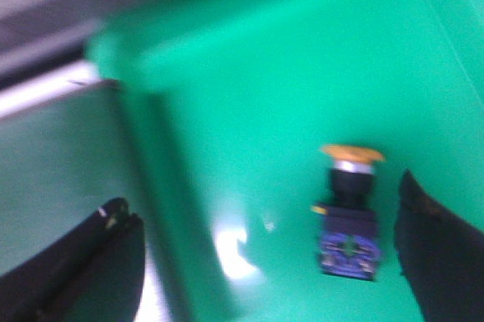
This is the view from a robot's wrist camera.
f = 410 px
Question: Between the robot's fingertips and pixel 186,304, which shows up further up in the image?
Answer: the robot's fingertips

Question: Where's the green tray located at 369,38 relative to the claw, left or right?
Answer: right

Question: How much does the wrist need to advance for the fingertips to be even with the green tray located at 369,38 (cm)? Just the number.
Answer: 19.5

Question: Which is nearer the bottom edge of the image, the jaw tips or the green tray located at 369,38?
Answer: the jaw tips

